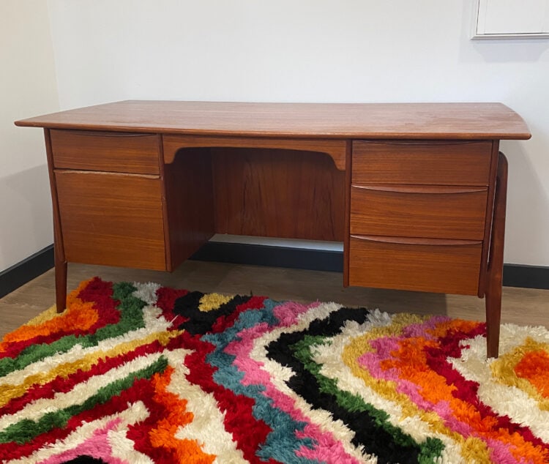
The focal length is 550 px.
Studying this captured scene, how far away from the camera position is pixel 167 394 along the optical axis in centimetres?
145

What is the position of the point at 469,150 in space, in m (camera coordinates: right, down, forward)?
(0.50, -0.21, 1.42)

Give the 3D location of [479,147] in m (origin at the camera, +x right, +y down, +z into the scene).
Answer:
(0.52, -0.22, 1.41)

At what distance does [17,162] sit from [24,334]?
0.74m

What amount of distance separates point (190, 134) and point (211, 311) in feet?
2.10

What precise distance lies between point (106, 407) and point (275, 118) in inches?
37.3

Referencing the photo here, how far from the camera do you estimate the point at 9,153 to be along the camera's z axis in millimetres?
2119

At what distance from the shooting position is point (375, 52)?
1963 millimetres

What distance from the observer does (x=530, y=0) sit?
1.77m

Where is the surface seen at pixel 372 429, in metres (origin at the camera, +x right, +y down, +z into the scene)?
(0.23, 0.47, 1.31)

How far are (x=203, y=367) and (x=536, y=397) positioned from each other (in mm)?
881

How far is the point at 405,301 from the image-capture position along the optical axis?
199cm

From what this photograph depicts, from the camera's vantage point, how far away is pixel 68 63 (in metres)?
2.28

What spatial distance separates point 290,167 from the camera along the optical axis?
205 cm

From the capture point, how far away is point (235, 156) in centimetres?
209

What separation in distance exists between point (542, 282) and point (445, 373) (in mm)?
795

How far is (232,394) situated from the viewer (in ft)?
4.74

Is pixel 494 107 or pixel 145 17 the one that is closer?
pixel 494 107

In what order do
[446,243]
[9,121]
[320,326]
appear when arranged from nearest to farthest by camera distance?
[446,243]
[320,326]
[9,121]

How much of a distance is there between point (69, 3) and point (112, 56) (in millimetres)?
270

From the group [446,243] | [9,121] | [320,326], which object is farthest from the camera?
[9,121]

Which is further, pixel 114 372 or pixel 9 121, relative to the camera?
pixel 9 121

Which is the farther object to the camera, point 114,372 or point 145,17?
point 145,17
